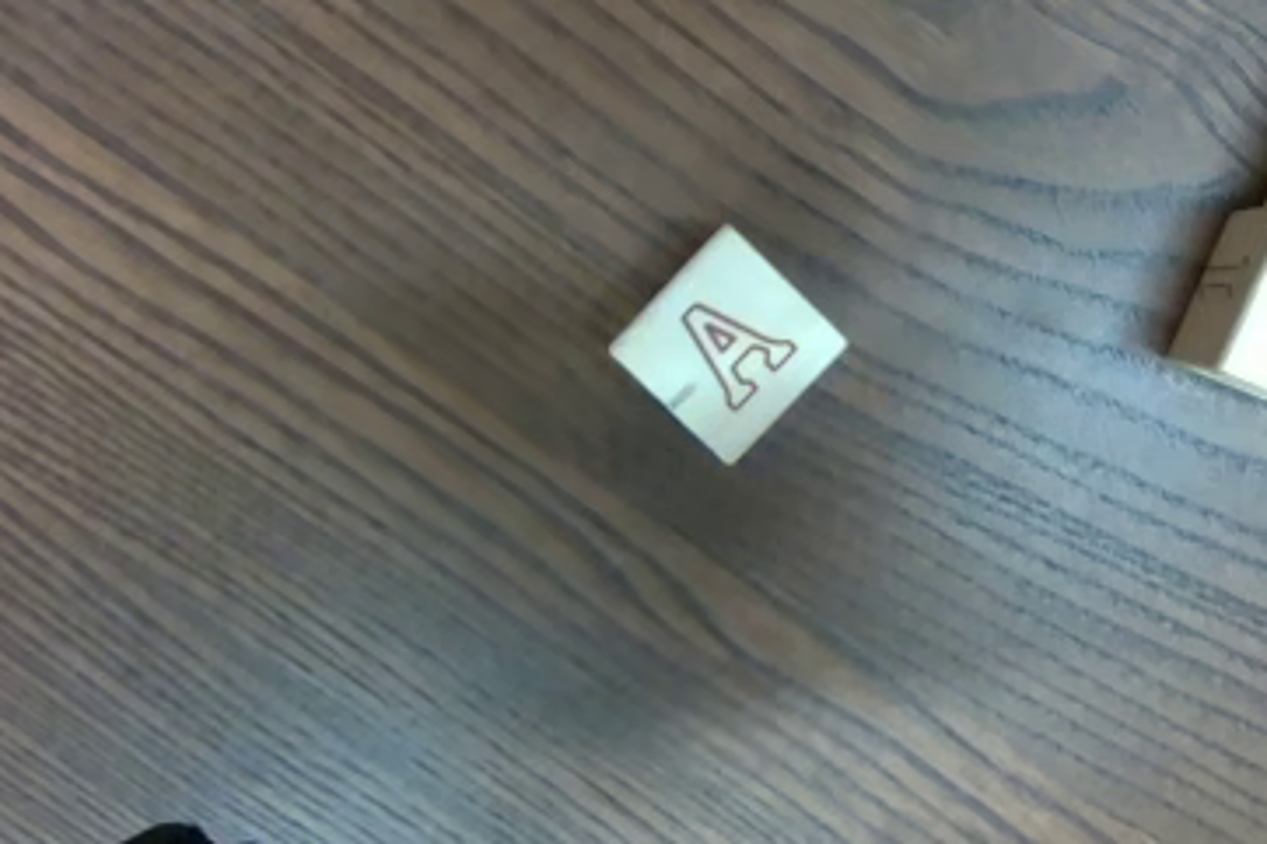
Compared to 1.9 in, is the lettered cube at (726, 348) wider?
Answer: no
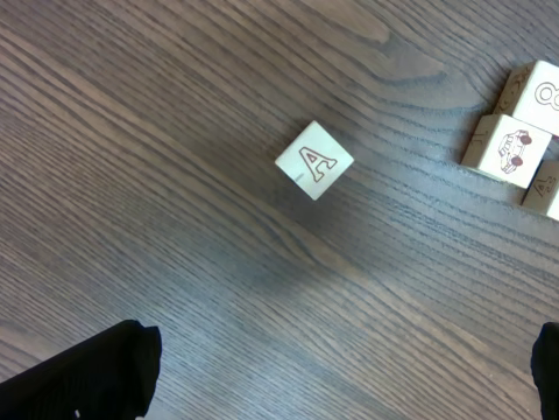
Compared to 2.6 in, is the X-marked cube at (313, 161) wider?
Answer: no
